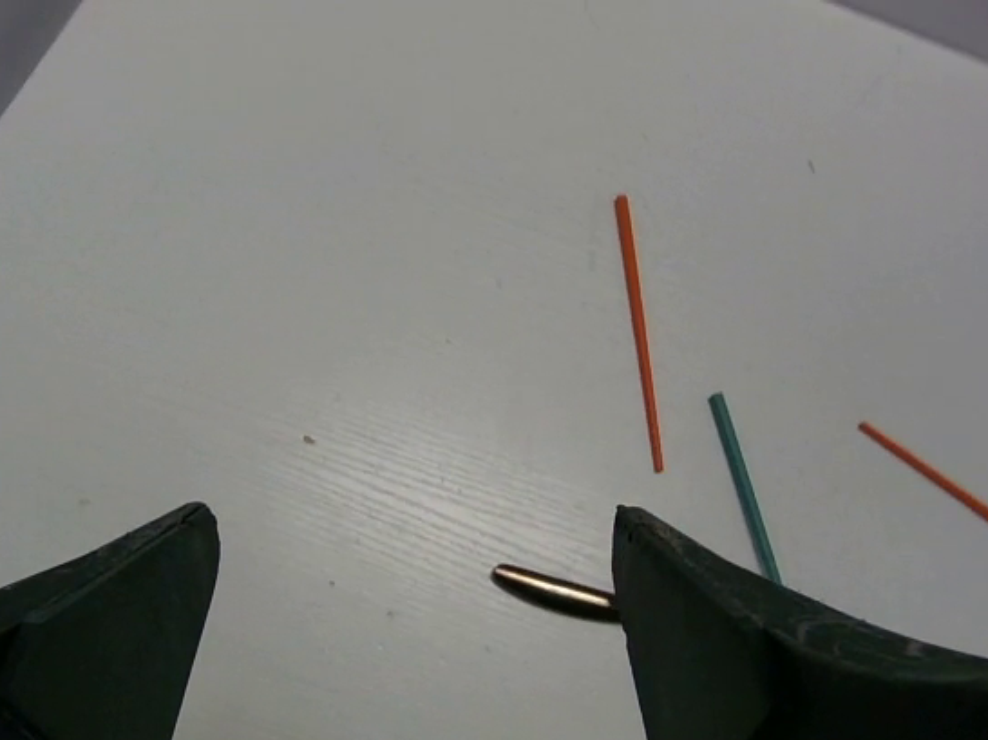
> In which lateral direction, left or right, does the red chopstick at (621, 199) sit relative to the gripper?
right
> How far off is the teal chopstick at (750, 507) from whoever took this picture? Answer in cm.
around 41.6cm
> The teal chopstick at (750, 507): left or right of the hand?
right
> How far is the red chopstick at (621, 199) from me, looking through this camera? Answer in cm.
around 47.1cm
